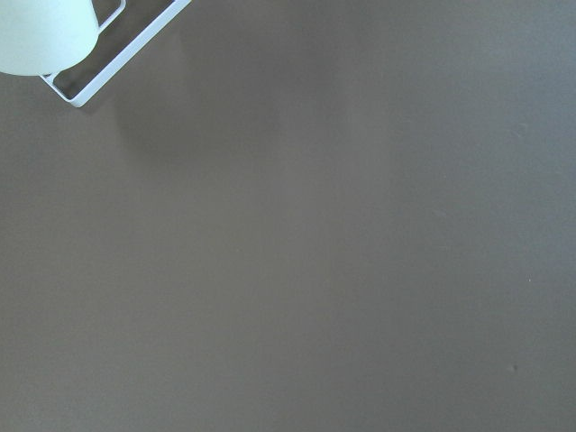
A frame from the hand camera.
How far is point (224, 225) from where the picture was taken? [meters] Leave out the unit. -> 0.331
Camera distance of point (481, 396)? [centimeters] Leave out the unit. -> 33.1
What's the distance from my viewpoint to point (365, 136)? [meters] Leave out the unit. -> 0.340
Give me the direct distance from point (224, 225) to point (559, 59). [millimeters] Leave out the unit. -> 313
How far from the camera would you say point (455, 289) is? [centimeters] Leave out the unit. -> 33.6
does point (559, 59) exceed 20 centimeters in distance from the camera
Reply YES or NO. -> YES
